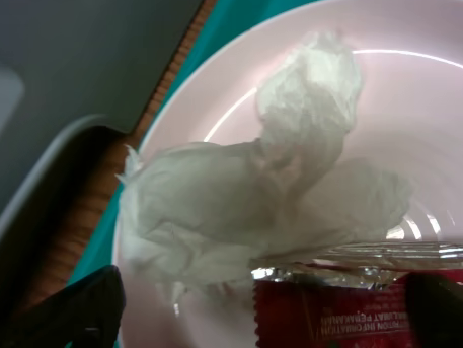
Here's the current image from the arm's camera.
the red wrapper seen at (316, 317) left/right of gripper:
right
